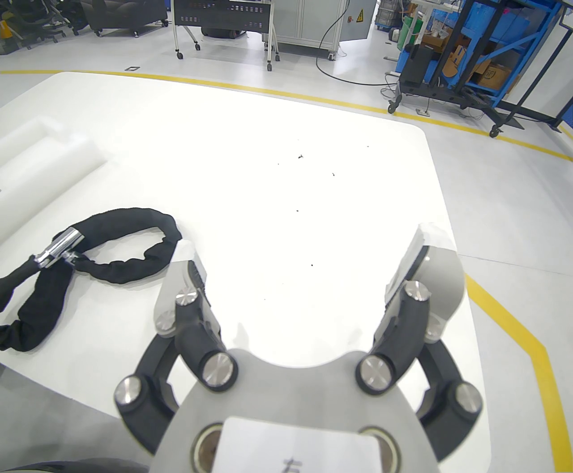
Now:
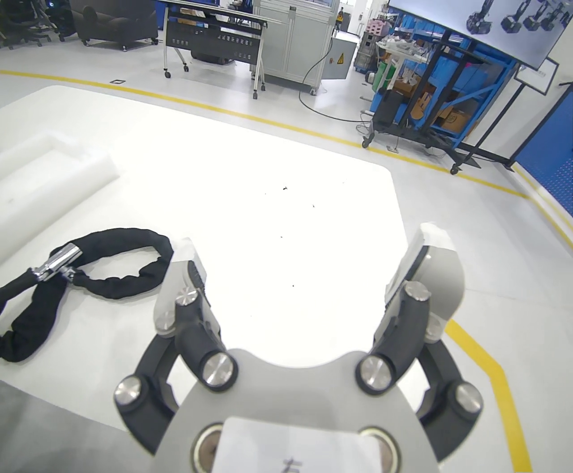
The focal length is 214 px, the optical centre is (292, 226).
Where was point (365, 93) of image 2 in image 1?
[389, 53]
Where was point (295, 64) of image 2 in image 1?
[309, 28]
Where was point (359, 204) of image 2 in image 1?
[387, 170]
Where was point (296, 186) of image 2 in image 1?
[313, 156]
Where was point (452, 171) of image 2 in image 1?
[491, 133]
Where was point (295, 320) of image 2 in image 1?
[314, 302]
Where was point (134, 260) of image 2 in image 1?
[139, 241]
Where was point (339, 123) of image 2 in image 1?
[361, 89]
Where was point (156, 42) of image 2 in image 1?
[166, 24]
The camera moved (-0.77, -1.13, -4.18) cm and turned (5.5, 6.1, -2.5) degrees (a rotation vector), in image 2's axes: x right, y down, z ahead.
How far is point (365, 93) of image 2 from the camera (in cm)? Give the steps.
In image 1: (389, 53)
Lens distortion: too large to triangulate
Depth by eye ~ 365.2 cm
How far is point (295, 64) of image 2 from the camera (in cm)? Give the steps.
In image 1: (309, 28)
Lens distortion: too large to triangulate
Depth by eye ~ 276.5 cm
